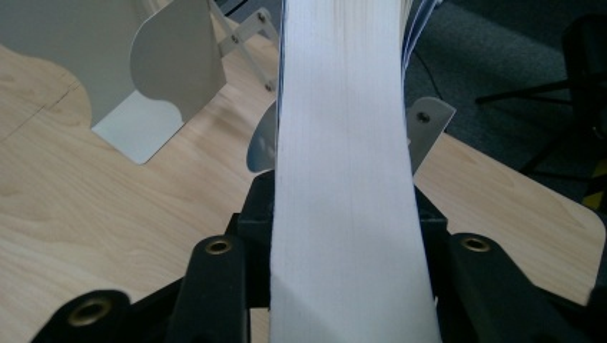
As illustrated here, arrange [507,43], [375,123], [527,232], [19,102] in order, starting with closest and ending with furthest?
1. [375,123]
2. [527,232]
3. [19,102]
4. [507,43]

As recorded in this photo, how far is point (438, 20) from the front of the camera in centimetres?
139.7

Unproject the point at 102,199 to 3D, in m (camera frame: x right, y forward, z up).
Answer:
(-0.222, 0.342, -0.031)

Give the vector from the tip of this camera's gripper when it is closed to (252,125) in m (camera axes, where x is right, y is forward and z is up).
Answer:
(-0.071, 0.274, 0.064)

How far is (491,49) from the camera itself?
52.95 inches

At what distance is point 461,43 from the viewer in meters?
1.350

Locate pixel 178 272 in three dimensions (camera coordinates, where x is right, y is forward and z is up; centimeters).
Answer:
(-12.7, 31.5, -10.3)

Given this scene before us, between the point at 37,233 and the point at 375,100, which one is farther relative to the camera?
the point at 37,233

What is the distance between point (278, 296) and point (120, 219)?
1.087 feet

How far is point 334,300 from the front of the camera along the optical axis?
2.53 inches

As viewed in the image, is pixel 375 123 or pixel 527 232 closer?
pixel 375 123

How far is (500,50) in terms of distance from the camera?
1342 millimetres

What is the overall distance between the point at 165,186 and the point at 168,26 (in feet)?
0.565

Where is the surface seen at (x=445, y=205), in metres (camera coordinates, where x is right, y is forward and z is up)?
(0.164, 0.357, -0.039)

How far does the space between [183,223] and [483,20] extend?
161.5 centimetres

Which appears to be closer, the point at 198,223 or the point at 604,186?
the point at 198,223

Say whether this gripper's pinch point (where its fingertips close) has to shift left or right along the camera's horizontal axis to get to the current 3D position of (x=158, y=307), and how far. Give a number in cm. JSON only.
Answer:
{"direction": "left", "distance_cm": 3.9}

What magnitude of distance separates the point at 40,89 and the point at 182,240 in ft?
0.921

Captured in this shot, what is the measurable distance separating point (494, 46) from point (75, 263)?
5.320 feet

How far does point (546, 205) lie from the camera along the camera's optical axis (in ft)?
1.190

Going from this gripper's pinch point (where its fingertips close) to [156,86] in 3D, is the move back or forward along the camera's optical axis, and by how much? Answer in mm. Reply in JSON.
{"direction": "forward", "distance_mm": 172}

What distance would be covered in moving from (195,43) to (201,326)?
0.299 m

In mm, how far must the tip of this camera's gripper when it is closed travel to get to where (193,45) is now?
250

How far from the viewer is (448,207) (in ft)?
1.168

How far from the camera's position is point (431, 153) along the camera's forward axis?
38.3 cm

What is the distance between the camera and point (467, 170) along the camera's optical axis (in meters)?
0.376

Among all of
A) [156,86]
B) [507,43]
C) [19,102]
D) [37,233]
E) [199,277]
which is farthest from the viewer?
[507,43]
